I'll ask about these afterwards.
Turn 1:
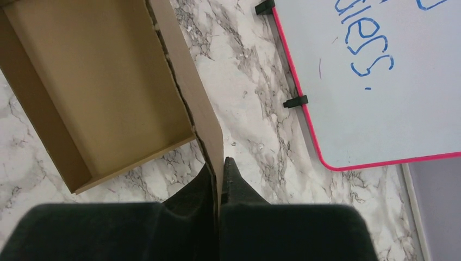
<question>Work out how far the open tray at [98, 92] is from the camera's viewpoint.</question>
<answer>Roughly 32.0 cm from the viewpoint.</answer>
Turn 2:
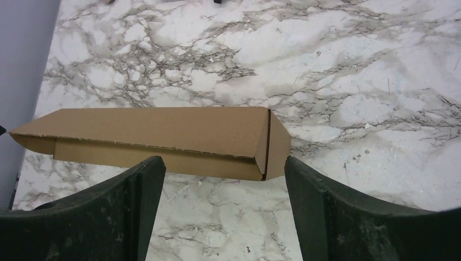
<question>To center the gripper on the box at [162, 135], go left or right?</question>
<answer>That's left.</answer>
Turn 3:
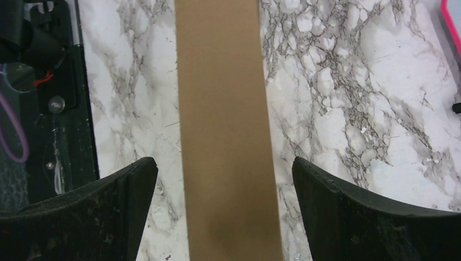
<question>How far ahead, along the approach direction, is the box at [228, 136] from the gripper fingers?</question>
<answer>1.6 cm or so.</answer>
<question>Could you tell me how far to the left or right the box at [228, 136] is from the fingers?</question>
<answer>Roughly 0.3 cm to the right for the box at [228, 136].</answer>
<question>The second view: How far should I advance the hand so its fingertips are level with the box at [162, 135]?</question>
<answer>It's 4.9 cm.</answer>
